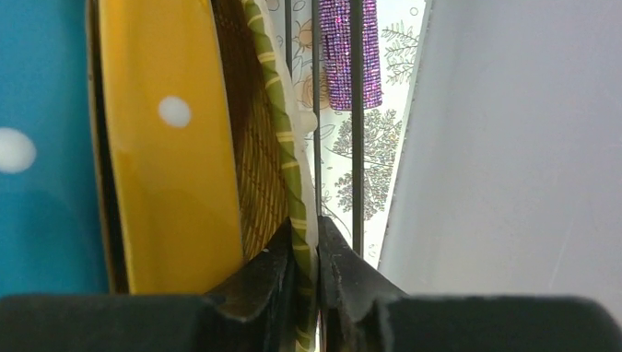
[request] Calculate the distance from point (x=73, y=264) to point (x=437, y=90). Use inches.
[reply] 12.0 inches
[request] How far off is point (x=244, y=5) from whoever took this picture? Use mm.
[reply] 118 millimetres
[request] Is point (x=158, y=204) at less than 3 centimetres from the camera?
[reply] No
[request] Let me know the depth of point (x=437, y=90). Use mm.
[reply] 330 millimetres
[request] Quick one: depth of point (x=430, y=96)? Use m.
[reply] 0.335 metres
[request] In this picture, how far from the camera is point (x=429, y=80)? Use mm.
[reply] 333 millimetres
